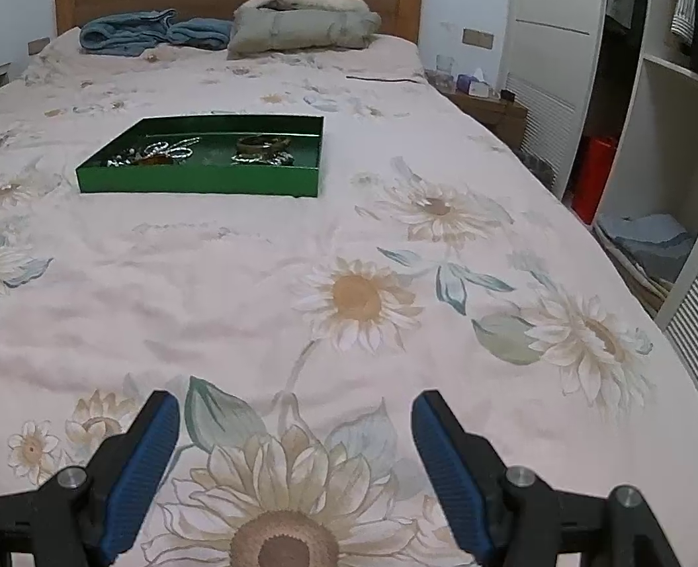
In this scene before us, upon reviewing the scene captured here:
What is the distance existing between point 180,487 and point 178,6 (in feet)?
6.651

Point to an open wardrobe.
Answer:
[685,39]

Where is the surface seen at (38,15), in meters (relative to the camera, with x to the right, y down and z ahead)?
(-1.611, -1.487, 1.346)

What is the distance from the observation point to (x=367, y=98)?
34.13 inches

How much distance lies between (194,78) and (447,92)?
40.60 inches

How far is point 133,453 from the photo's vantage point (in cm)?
7.5

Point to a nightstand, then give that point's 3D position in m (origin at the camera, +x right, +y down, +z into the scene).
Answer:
(489, 105), at (0.618, -0.747, 1.543)

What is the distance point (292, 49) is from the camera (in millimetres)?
1286

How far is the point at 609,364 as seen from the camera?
0.263 meters

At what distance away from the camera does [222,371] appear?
0.782 ft

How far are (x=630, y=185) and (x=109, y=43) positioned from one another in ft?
6.824

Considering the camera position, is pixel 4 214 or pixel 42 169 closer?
pixel 4 214

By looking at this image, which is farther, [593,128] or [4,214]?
[593,128]

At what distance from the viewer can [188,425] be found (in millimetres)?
205

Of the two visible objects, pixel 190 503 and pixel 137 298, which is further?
pixel 137 298

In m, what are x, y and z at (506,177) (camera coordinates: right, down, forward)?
(0.230, -0.150, 0.543)

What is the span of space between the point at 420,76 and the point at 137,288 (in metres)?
1.262

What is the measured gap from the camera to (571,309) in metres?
0.311

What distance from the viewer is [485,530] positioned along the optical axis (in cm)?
6.5

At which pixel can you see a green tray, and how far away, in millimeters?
(195,185), 416 millimeters
